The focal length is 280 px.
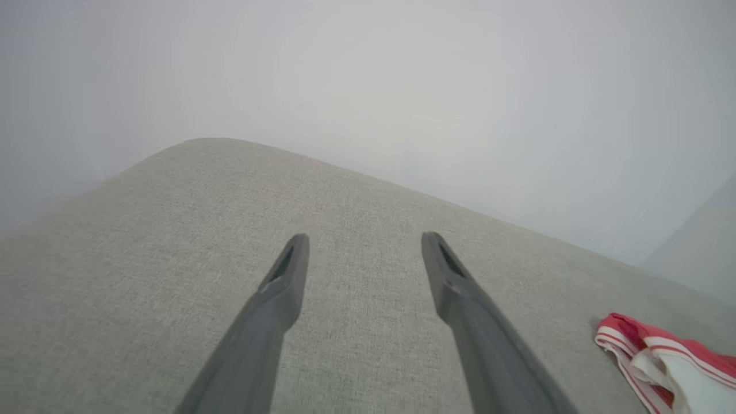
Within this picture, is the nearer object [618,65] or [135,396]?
[135,396]

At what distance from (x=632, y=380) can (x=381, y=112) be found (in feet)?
1.57

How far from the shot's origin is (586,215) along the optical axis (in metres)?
0.61

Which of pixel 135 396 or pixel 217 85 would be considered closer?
pixel 135 396

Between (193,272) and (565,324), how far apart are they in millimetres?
319

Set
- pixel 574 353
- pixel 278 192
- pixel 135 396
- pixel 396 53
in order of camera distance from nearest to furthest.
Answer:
1. pixel 135 396
2. pixel 574 353
3. pixel 278 192
4. pixel 396 53

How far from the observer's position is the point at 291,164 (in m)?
0.38

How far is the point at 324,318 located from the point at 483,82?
45.6cm

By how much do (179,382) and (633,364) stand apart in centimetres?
33.9

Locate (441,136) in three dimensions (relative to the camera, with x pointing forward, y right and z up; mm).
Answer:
(539, 146, 116)

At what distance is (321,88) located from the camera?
50.8cm

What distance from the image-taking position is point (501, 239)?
0.34 meters

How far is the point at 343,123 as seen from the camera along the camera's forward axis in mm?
539

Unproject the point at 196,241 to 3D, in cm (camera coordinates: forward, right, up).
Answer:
(23.0, -13.9, -3.6)

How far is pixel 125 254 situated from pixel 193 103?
41.4 cm

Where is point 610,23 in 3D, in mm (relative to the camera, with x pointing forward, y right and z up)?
(395, 364, 257)

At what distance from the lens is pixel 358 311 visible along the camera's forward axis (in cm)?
21.4

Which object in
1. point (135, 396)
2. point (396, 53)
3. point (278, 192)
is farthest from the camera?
point (396, 53)

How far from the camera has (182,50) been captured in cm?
47.1

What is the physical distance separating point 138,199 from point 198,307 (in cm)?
13.7

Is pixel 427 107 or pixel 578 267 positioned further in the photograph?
pixel 427 107

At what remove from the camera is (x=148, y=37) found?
0.46 metres

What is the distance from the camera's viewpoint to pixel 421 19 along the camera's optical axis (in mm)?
429
